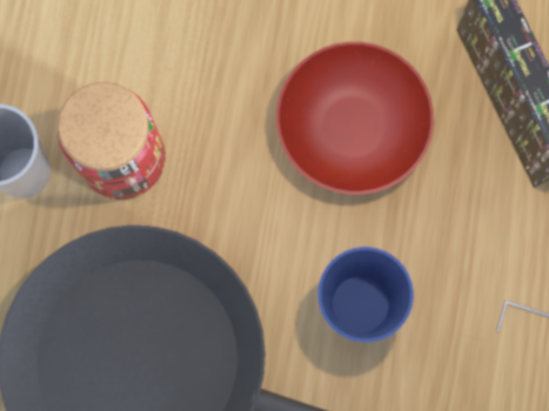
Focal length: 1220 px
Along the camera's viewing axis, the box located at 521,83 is 1075 millimeters out.
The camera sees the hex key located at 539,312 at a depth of 1139 millimeters.
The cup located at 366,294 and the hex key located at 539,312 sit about 163 millimeters from each other.
